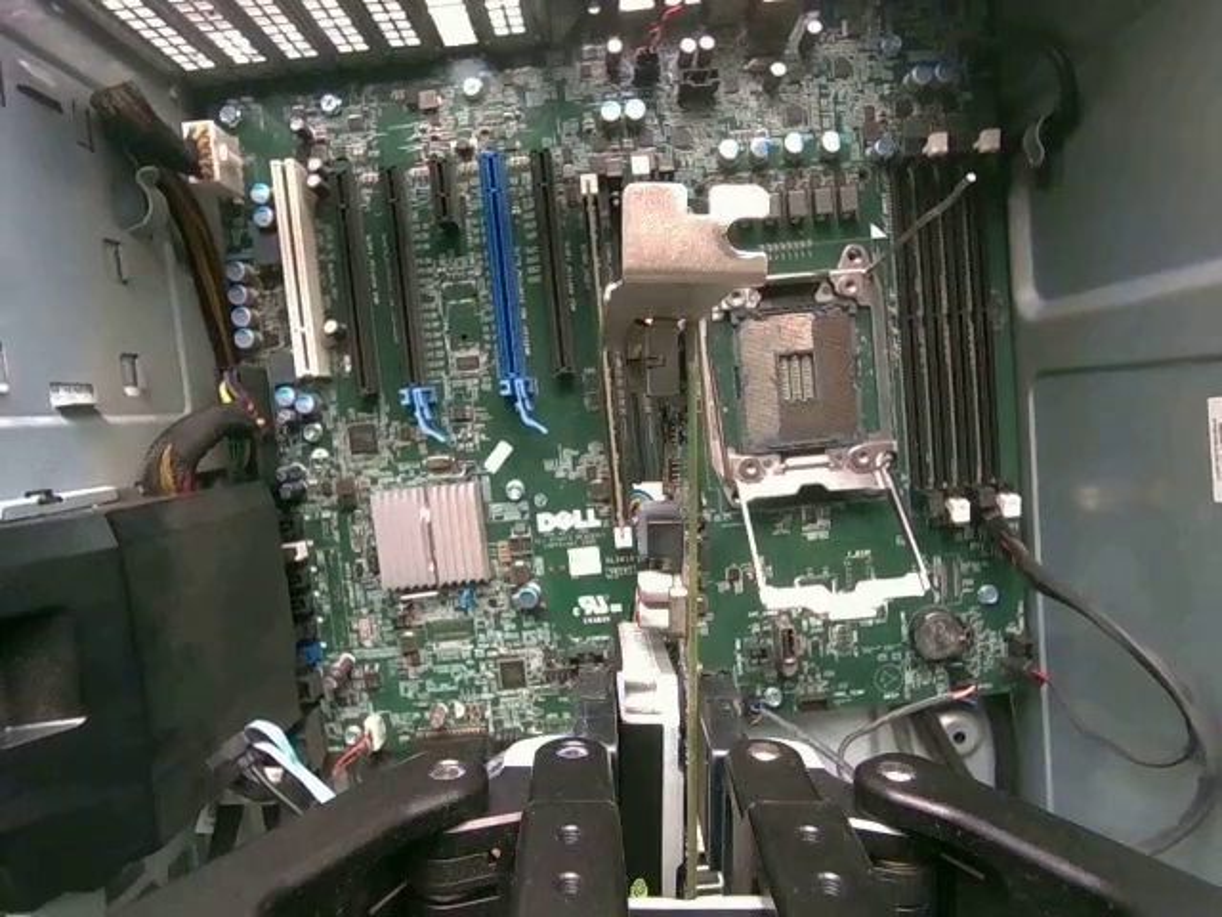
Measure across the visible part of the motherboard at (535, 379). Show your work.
Real size: about 30.3 cm
Endpoints: (278, 405), (1009, 332)
Apparent size = sqrt((1009 - 278)^2 + (405 - 332)^2) = 735 px
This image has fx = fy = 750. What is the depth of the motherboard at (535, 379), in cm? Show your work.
Distance from the camera = focal length * real size / apparent size = 750 * 30.3 / 735 = 30.9 cm
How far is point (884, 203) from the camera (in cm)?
30.6
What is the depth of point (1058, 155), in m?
0.278
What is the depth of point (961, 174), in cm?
30.4
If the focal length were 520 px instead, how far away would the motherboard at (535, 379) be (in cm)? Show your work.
Distance from the camera = focal length * real size / apparent size = 520 * 30.3 / 735 = 21.4 cm
